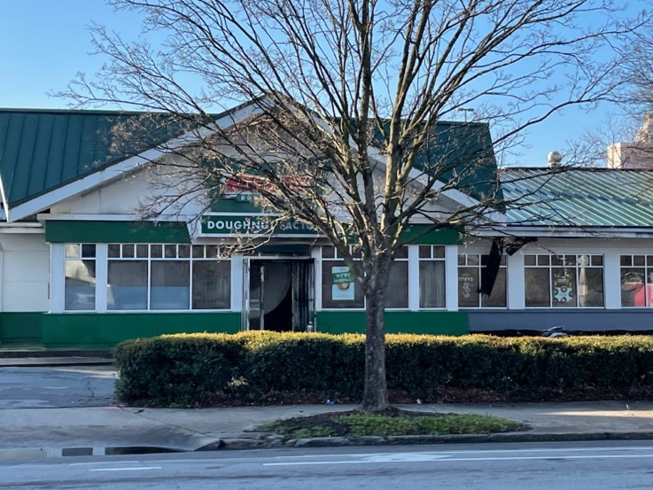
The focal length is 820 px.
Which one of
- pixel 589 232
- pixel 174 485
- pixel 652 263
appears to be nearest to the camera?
pixel 174 485

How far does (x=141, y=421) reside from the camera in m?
13.0

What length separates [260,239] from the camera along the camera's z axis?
71.5 feet

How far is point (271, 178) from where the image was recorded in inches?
502

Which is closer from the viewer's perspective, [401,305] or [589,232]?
[589,232]

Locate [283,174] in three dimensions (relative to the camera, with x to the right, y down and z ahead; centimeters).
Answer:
(-73, -122, 1408)

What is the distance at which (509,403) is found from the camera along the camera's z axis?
15.1m

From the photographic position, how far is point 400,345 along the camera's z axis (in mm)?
15092

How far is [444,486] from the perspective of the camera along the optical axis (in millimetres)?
8327

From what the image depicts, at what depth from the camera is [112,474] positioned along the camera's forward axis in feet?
30.1

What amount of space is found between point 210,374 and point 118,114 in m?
11.7

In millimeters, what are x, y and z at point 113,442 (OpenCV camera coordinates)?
(-3019, 2805, 11650)

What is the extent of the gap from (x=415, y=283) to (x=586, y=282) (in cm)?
619

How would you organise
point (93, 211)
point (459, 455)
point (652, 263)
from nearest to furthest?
point (459, 455), point (93, 211), point (652, 263)

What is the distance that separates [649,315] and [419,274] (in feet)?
26.1

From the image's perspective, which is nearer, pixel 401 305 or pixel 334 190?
pixel 334 190

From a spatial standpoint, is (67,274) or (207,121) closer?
(207,121)

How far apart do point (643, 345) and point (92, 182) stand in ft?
44.9

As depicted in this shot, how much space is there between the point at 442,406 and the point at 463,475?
569 centimetres

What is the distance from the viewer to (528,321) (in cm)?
2494

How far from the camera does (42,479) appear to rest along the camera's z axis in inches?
349

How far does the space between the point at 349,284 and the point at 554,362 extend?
8.45 m

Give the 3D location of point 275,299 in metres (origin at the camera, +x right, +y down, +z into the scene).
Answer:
(-1.48, 1.61, 24.01)
